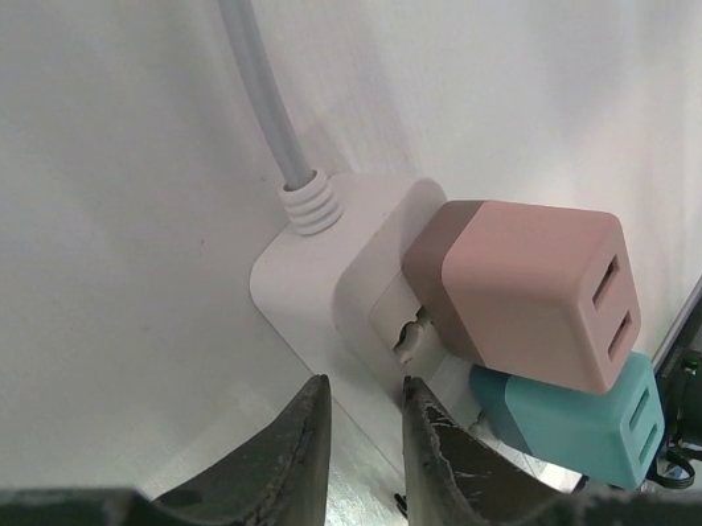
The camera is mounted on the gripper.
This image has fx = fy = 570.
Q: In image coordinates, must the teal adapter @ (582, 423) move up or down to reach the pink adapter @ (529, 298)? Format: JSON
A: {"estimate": "up"}
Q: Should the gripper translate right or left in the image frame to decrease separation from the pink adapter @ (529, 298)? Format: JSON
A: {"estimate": "right"}
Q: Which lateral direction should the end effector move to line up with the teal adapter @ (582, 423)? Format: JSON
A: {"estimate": "right"}
